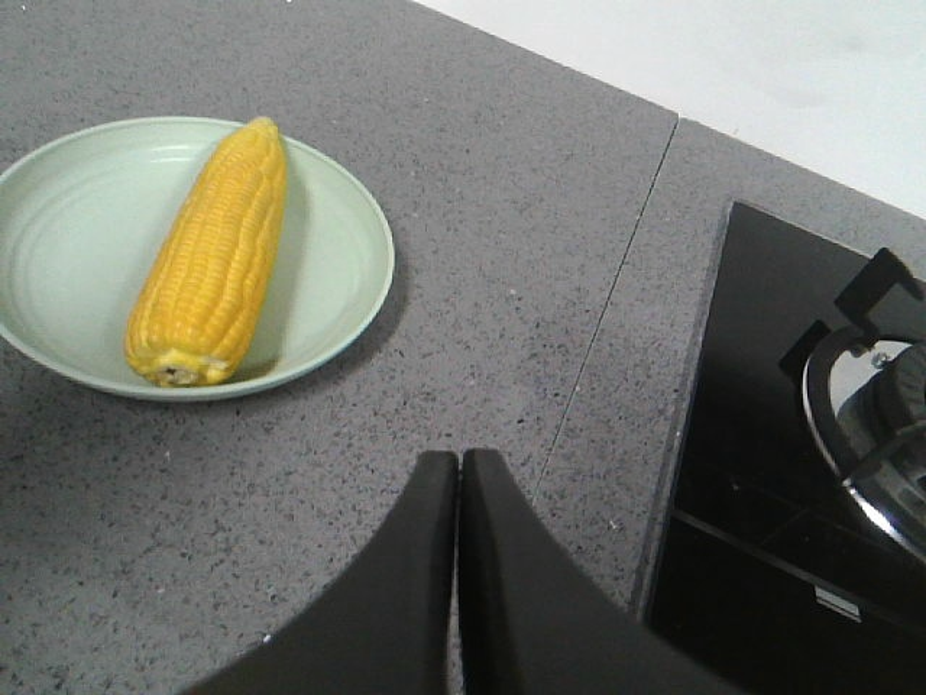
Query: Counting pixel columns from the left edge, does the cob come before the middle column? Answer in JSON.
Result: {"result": "yes"}
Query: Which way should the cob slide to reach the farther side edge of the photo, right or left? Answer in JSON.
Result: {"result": "right"}
